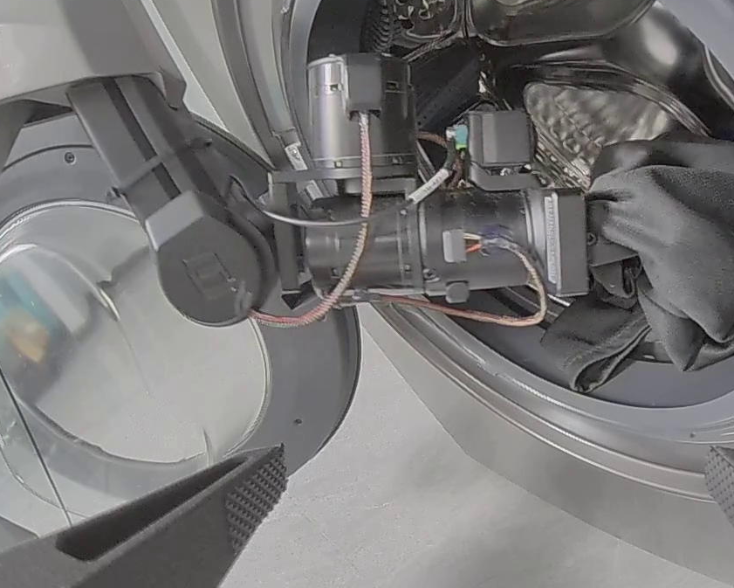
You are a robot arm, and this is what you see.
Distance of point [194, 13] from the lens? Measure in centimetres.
Its depth is about 28.0 cm.
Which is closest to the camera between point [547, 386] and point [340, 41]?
Going with point [340, 41].
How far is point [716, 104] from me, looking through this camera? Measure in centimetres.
It's about 30.3 cm away.
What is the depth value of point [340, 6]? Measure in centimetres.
Its depth is about 19.8 cm.
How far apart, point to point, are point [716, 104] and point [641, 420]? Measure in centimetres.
Straight line: 29.6 cm.
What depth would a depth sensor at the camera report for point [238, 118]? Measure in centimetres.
Roughly 36.1 cm from the viewpoint.
